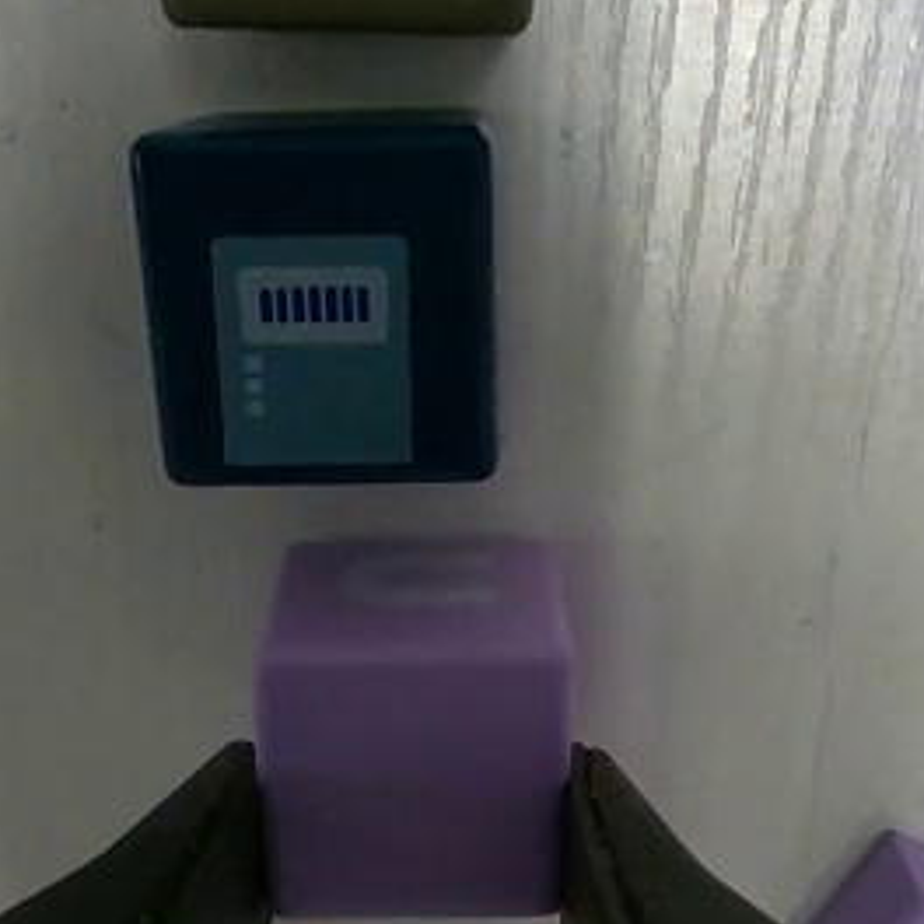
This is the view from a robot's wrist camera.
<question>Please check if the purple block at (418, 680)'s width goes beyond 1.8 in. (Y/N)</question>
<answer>N.</answer>
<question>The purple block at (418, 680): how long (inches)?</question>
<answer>1.6</answer>
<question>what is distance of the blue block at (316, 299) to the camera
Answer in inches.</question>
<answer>4.5</answer>
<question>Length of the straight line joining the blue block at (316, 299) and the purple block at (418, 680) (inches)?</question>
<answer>1.4</answer>
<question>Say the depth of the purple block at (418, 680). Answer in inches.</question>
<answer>4.9</answer>
